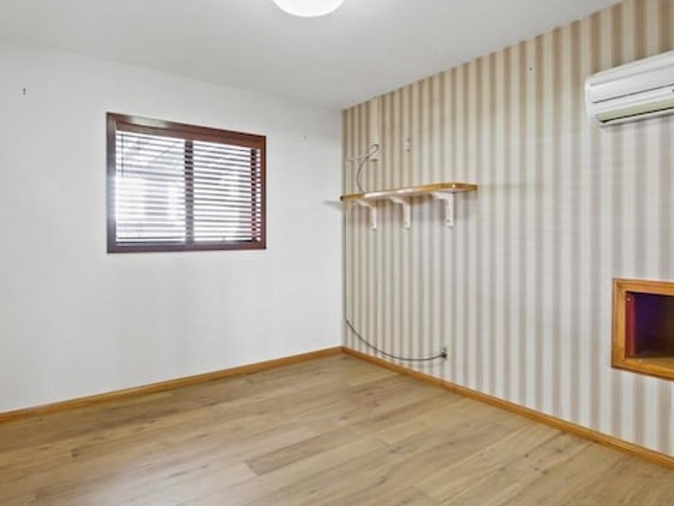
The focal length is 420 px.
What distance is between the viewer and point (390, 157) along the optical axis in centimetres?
398

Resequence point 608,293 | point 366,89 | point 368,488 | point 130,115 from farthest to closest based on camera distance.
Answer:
point 366,89 > point 130,115 > point 608,293 > point 368,488

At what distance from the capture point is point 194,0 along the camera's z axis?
2.31 metres

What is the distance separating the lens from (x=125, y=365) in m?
3.21

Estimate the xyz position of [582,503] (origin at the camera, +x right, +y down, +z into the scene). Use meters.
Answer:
(1.15, 1.17, 2.05)

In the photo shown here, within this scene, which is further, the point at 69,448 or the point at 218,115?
the point at 218,115

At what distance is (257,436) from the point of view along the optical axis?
104 inches

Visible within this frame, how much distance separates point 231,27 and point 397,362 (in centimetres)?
304

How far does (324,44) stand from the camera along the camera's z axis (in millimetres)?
2893

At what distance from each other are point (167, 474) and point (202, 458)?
21 centimetres

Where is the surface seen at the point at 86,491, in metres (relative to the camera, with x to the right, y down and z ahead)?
(-1.23, 1.17, 2.04)

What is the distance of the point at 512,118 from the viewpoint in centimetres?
301

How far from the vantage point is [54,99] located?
9.37 feet

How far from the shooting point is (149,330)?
3.31 m

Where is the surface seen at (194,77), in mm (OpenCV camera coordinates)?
(-1199, -1476, 3447)

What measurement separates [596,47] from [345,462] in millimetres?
2833

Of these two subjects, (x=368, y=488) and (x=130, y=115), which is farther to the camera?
(x=130, y=115)

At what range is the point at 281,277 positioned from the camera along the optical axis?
4103mm

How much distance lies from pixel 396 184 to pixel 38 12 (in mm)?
2881

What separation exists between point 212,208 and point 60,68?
4.84ft

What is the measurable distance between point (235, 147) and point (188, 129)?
45cm

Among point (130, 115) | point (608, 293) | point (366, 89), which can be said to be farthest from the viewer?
point (366, 89)

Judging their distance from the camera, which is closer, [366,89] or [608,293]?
[608,293]
